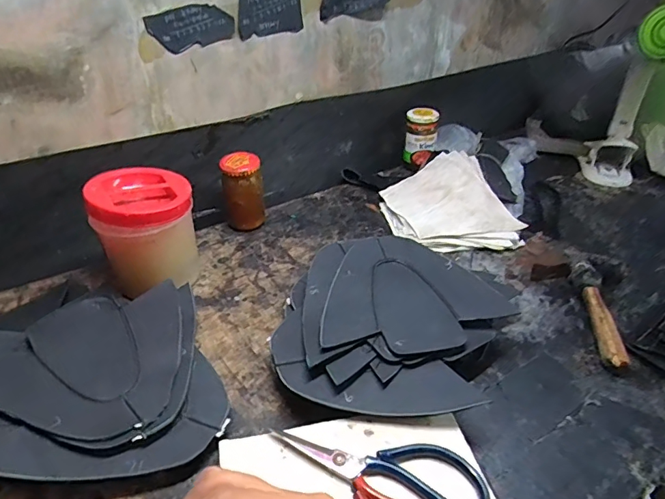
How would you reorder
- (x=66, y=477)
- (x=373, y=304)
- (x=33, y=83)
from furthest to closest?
(x=33, y=83)
(x=373, y=304)
(x=66, y=477)

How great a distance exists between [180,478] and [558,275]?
1.740ft

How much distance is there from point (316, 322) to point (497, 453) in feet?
0.715

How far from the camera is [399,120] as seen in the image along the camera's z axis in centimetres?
90.5

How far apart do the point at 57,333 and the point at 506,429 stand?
19.03 inches

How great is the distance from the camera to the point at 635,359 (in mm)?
525

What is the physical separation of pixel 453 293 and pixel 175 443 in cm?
33.0

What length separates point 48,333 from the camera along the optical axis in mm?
510

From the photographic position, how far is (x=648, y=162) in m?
0.869

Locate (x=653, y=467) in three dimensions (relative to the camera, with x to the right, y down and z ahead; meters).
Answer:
(0.297, 0.202, 0.434)

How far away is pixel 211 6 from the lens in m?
0.648

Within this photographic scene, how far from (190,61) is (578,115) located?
0.832m

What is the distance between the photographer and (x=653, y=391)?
1.643 feet

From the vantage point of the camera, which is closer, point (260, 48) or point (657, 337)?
point (657, 337)

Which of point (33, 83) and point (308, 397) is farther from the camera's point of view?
point (33, 83)

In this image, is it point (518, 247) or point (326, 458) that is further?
point (518, 247)

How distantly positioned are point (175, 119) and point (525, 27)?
2.292ft

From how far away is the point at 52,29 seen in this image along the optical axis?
0.573m

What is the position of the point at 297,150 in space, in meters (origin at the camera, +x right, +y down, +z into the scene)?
(-0.063, -0.177, 0.835)

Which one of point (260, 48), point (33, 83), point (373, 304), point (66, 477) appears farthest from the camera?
point (260, 48)

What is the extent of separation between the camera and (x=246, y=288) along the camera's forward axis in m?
0.643

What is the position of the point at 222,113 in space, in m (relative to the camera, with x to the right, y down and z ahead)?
(-0.173, -0.213, 0.737)

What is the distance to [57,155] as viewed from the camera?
644mm
